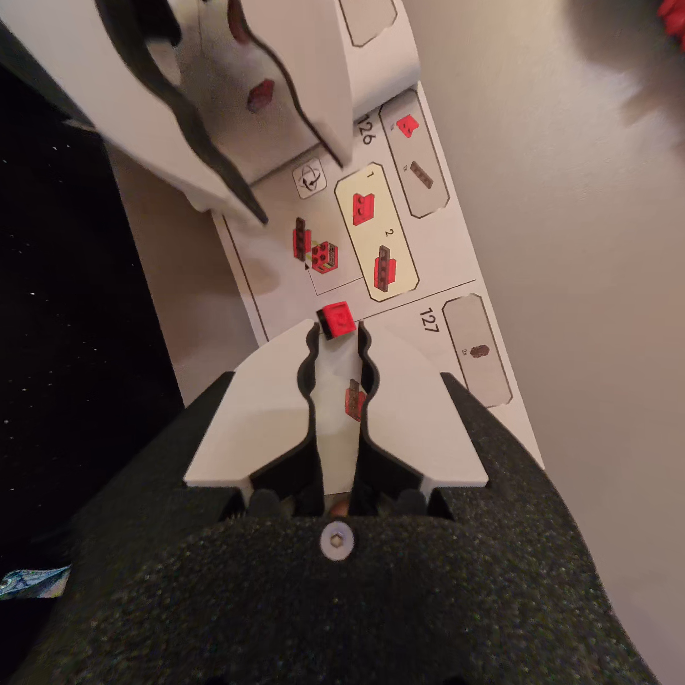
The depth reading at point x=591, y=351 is 12 centimeters.
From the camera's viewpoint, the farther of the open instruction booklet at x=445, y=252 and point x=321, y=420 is point x=321, y=420.
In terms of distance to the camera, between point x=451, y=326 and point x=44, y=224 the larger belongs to point x=44, y=224.
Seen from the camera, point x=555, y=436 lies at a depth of 13 centimeters.
